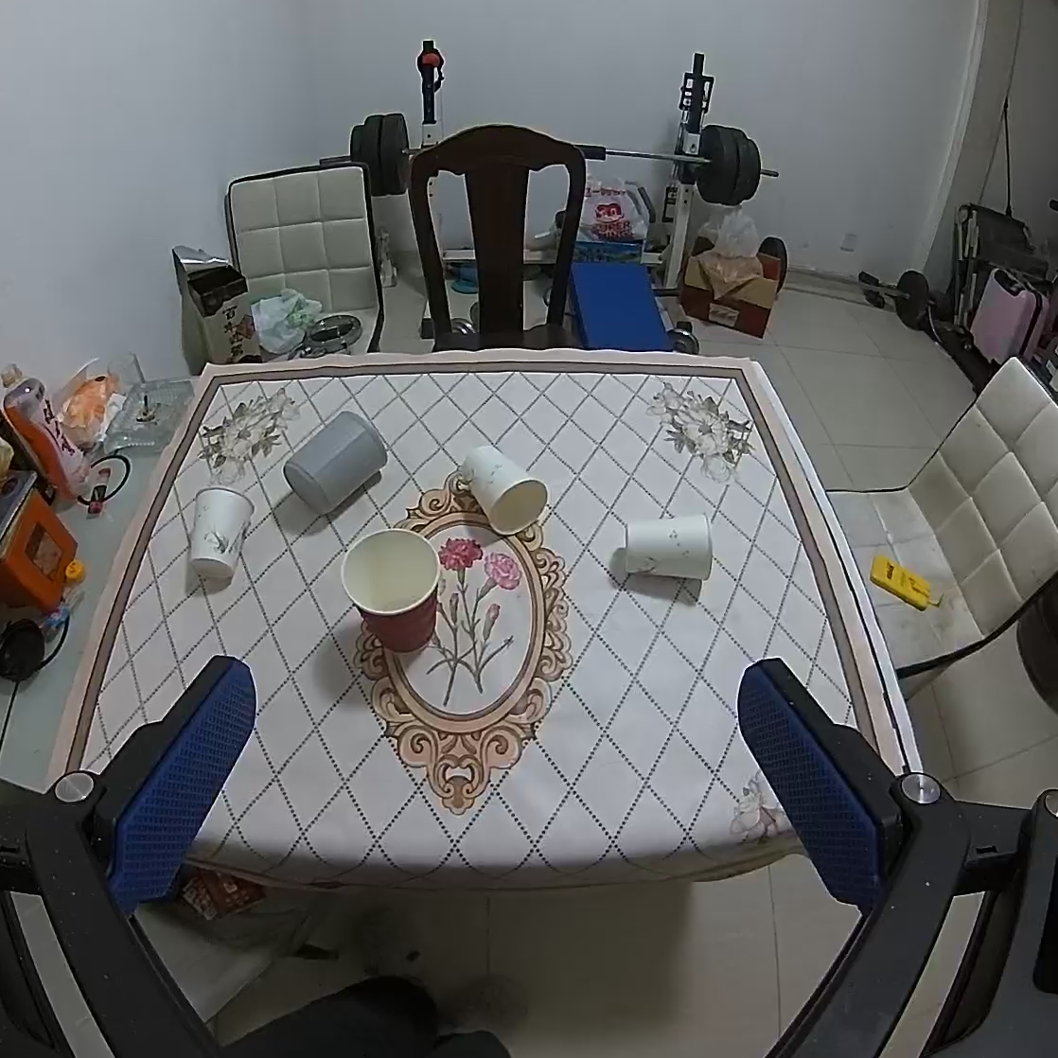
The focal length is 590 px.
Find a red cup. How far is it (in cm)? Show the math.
Position in the image: (396, 589)
Opposite edges: (359, 611), (439, 567)
Apparent size = sqrt((439 - 359)^2 + (611 - 567)^2) = 91 px
Actual size: about 8.0 cm
Distance from the camera = focal length * actual size / apparent size = 590 * 8.0 / 91 = 51.9 cm
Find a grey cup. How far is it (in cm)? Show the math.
Position in the image: (335, 459)
Opposite edges: (300, 498), (376, 429)
Apparent size = sqrt((376 - 300)^2 + (498 - 429)^2) = 103 px
Actual size: about 11.9 cm
Distance from the camera = focal length * actual size / apparent size = 590 * 11.9 / 103 = 68.2 cm
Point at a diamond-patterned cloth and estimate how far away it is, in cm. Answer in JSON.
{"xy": [311, 752], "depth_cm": 48.5}
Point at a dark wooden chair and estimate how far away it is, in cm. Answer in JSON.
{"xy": [496, 232], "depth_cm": 130.3}
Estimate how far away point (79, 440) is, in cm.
73.3
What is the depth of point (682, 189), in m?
1.99
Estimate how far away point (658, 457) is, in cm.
72.7
